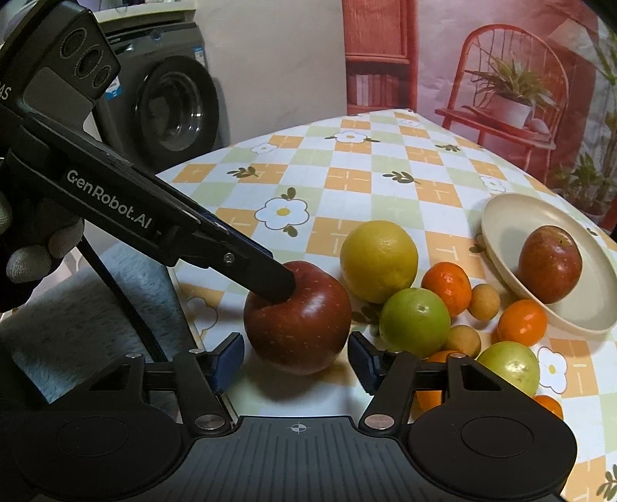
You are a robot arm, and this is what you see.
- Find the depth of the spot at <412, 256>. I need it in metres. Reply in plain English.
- The distance from the camera to the spot at <412, 256> is 0.177 m.
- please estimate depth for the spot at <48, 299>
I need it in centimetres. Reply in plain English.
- Along the camera's viewing axis, the spot at <48, 299> is 20.1 cm out.
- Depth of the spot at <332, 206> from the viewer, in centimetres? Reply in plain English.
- Along the camera's viewing axis, the spot at <332, 206> is 29.6 cm out.
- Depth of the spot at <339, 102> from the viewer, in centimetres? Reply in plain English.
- The z-distance from the camera to the spot at <339, 102> is 101.5 cm.
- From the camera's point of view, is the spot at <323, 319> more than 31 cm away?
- no
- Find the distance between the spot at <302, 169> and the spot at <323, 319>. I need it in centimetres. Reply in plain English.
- The distance from the spot at <302, 169> to the spot at <323, 319> is 27.6 cm.
